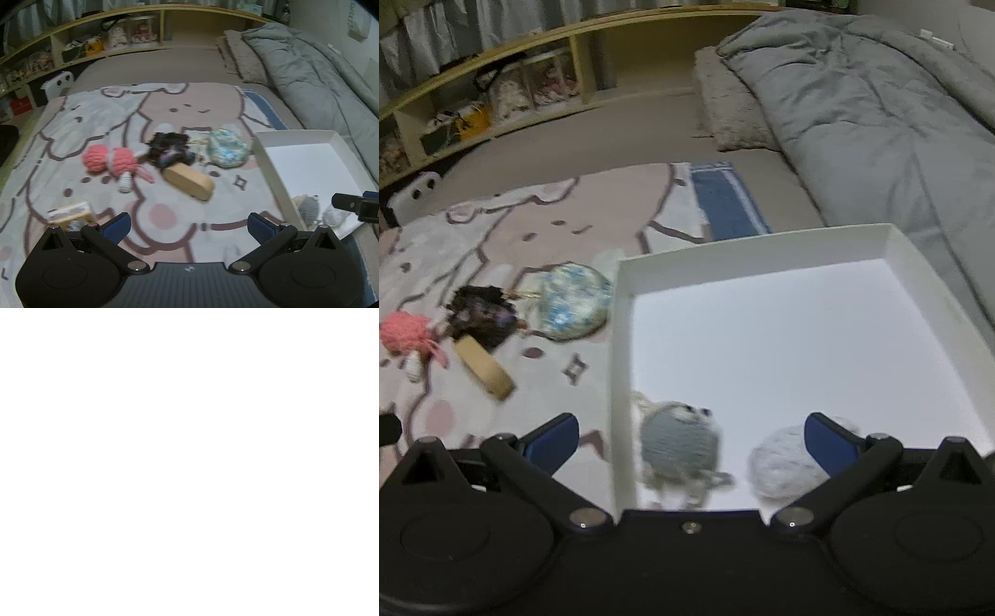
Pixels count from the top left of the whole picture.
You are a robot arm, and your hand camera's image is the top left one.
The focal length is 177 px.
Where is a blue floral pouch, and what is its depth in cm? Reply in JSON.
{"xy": [226, 147], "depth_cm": 35.5}
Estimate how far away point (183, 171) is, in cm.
29.2
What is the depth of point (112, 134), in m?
0.386
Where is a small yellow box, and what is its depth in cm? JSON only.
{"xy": [70, 212], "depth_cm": 20.6}
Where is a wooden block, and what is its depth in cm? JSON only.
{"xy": [189, 182], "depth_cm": 28.8}
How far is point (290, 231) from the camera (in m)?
0.084
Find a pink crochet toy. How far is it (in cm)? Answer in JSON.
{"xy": [111, 161], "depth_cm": 28.7}
